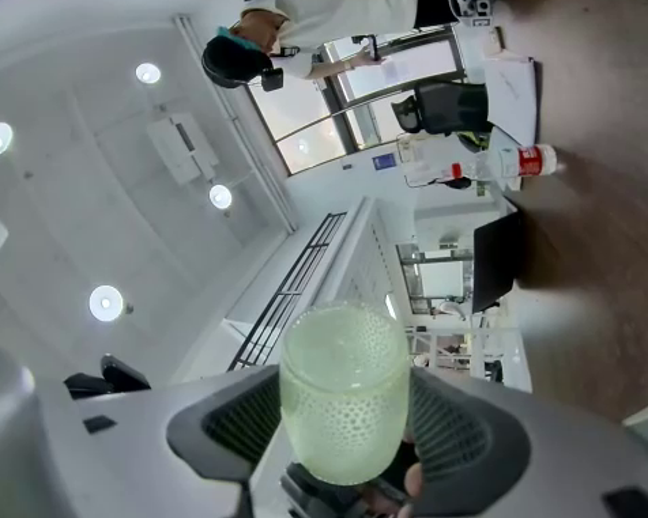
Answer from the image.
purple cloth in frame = No.
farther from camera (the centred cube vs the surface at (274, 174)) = Centred cube not visible.
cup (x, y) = (343, 397)
